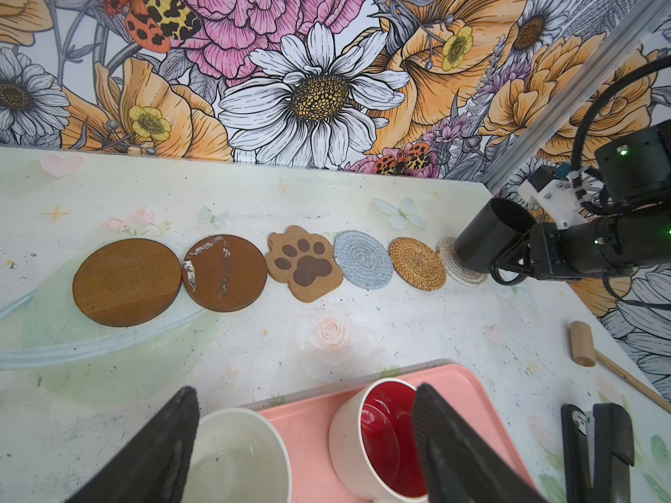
> What is the distance between the camera and the worktop at 45,413?
About 229 mm.
> The point at 495,118 and the lacy end coaster at 447,255: which is further from the camera?
The point at 495,118.
> Need depth of the black cup at 485,238 from the camera.
About 490 mm.
> Which lies at the greater depth: the point at 185,436 or the point at 440,170?
The point at 440,170.
> Which one is farther, camera-wise: the point at 370,145 or the point at 366,325?
The point at 370,145.
> the camera and the point at 642,478 less than 890 mm apart? (Y/N)
Y.
